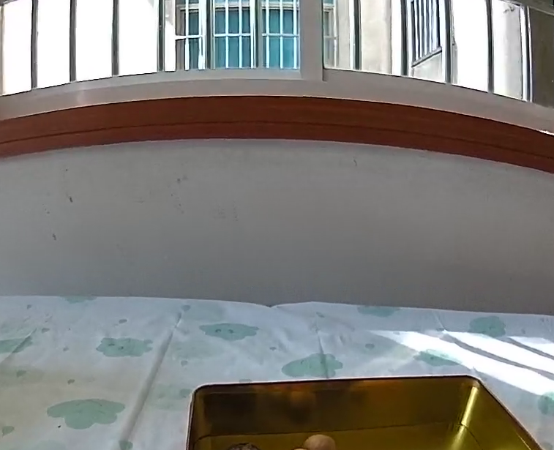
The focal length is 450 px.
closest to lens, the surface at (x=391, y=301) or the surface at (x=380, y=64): The surface at (x=391, y=301)
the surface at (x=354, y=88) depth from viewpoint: 77 cm
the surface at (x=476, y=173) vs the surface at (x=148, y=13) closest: The surface at (x=476, y=173)
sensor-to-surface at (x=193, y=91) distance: 76 cm
